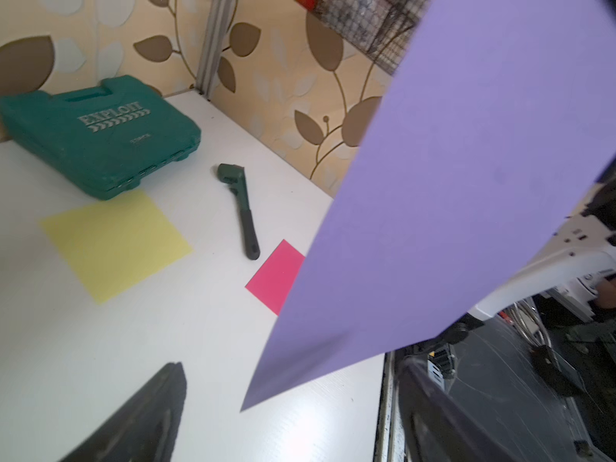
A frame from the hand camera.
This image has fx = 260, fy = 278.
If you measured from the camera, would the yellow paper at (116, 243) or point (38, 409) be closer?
Point (38, 409) is nearer the lens.
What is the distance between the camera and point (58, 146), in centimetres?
34.6 centimetres, roughly.
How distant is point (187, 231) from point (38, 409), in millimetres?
Just about 264 millimetres.
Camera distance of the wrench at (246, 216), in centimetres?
Estimated at 50.4 centimetres.
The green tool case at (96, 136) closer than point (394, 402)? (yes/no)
Yes.
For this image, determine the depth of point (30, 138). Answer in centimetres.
The camera is 35.0 centimetres from point (30, 138).
